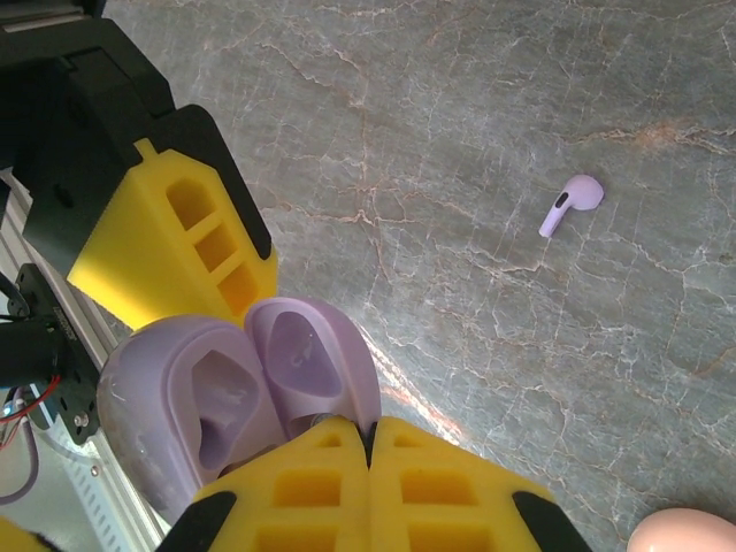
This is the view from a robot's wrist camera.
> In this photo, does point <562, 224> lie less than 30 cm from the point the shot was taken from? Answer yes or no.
yes
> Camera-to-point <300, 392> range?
around 8.7 cm
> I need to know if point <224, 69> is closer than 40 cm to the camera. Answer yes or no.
yes
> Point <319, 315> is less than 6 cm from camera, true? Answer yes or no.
no
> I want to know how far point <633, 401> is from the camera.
around 19.6 cm
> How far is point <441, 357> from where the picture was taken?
around 24.3 cm
